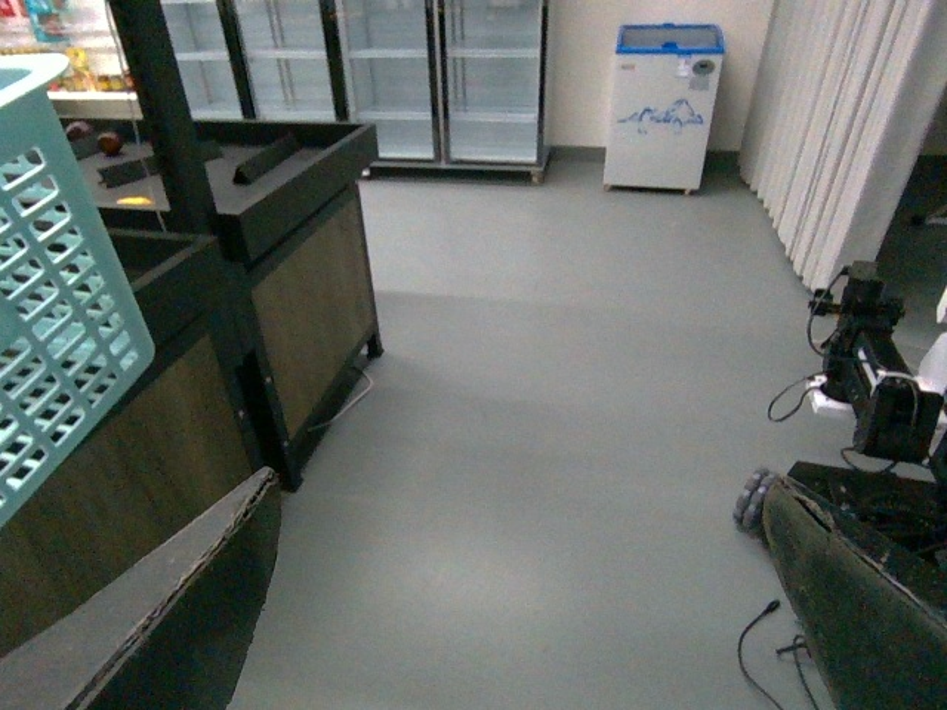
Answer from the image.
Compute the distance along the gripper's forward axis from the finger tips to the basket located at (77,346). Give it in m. about 0.21 m
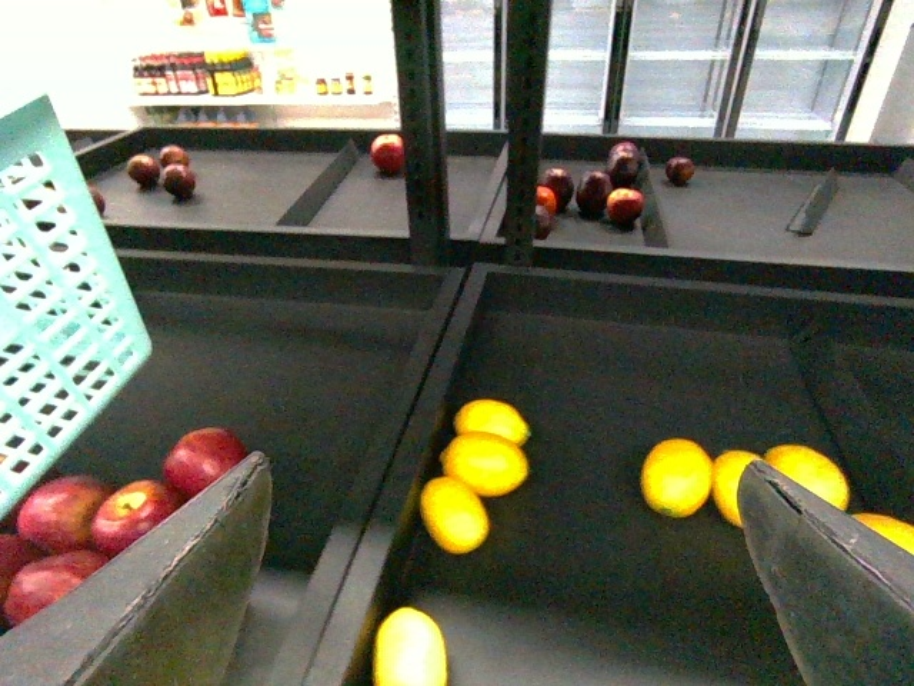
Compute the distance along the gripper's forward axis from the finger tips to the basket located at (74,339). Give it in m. about 0.25 m
